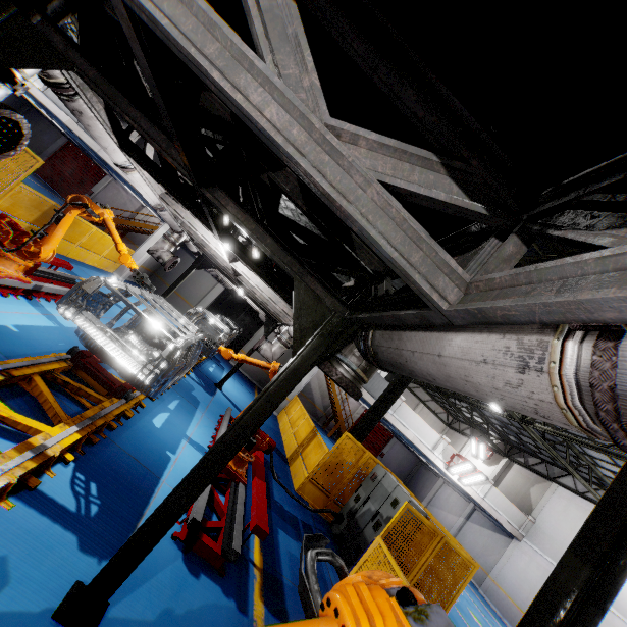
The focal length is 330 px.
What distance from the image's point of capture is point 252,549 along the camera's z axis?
17.8ft

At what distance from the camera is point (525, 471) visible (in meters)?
22.5

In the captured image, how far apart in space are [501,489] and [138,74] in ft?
95.1

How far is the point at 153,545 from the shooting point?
281 cm

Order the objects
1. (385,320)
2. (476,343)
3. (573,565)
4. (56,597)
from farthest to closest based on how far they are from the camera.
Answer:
1. (573,565)
2. (56,597)
3. (385,320)
4. (476,343)

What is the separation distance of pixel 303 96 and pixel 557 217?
1.21 m

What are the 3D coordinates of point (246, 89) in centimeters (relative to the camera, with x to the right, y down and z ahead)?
(-28, -95, 139)

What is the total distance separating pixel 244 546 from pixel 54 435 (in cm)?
336

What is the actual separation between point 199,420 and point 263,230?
6.73m

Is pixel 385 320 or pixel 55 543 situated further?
pixel 55 543

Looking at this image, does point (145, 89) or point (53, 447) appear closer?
point (53, 447)

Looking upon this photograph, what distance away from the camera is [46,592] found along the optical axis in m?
2.71

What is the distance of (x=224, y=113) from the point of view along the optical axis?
3345 mm

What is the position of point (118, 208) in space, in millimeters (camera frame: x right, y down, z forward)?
(-14677, -7908, 24916)

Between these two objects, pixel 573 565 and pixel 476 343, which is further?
pixel 573 565

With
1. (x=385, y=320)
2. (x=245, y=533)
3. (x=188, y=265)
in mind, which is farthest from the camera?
(x=188, y=265)

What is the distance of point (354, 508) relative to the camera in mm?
8955

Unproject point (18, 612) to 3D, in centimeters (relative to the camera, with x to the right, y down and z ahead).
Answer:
(-222, 226, 247)

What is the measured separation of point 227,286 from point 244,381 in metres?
5.57

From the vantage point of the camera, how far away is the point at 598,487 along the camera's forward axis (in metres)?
17.0

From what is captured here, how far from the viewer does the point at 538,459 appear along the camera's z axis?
73.1ft

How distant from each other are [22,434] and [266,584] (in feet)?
13.0

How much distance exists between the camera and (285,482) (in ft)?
31.1
